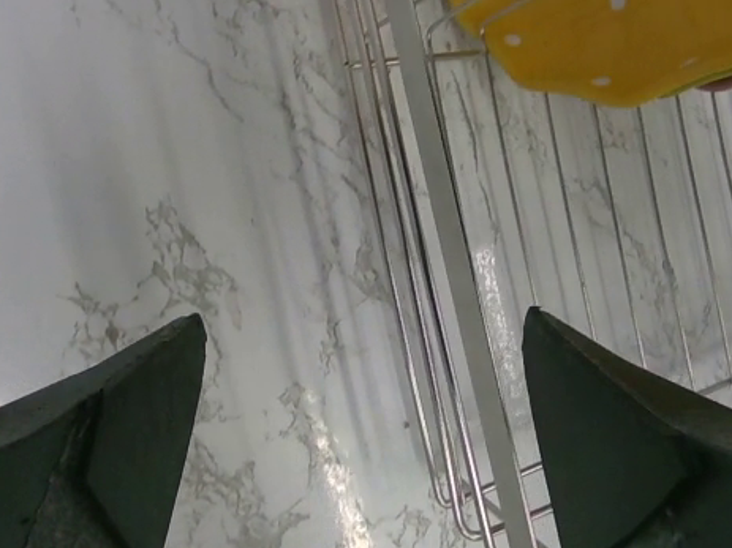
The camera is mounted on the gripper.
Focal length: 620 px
Weighing the surface at (607,250) against the surface at (143,495) for camera distance, the nearer is the surface at (143,495).
Between the surface at (452,430) and the surface at (150,457), the greater distance from the camera belongs to the surface at (452,430).
The surface at (492,51) appears at a camera distance of 27.9 centimetres.
Between the surface at (220,545) and the surface at (626,220), the greater distance from the camera belongs to the surface at (626,220).
The real-world distance between the surface at (626,220) and the surface at (220,545) is approximately 26.5 centimetres.
As the crow flies, the surface at (150,457) to the surface at (492,51) is 23.5 centimetres.
